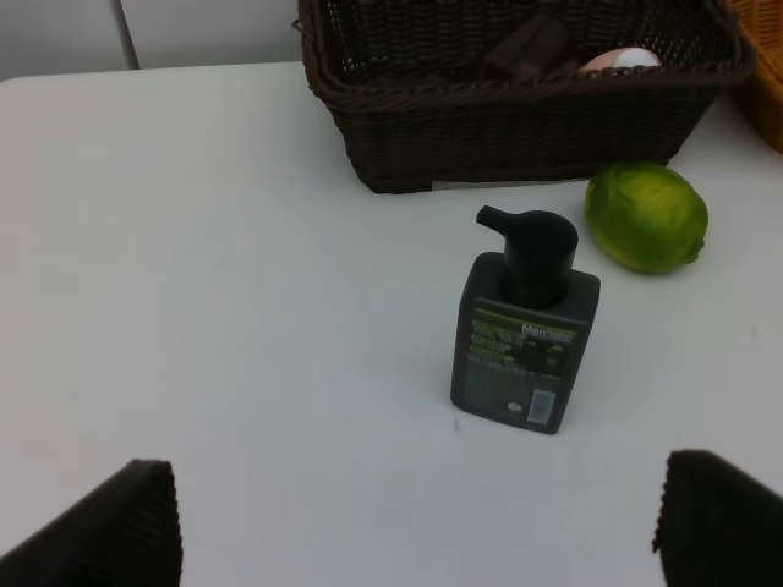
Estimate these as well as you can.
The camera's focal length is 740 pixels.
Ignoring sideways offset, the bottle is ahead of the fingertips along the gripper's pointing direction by 21.3 cm.
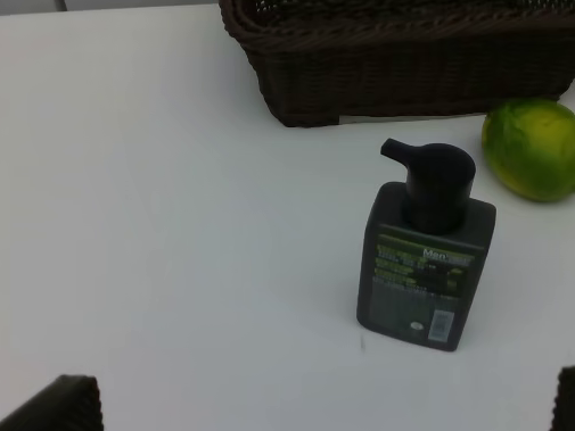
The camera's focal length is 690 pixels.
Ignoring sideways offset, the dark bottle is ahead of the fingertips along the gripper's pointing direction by 21.4 cm.
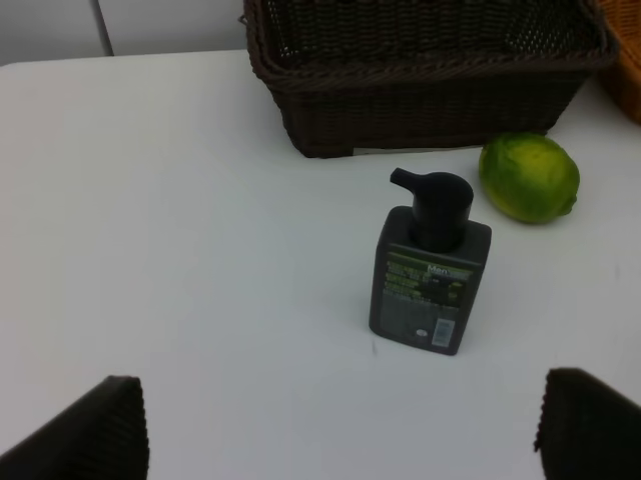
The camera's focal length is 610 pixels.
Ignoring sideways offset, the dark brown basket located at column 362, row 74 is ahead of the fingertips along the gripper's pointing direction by 36.7 cm.
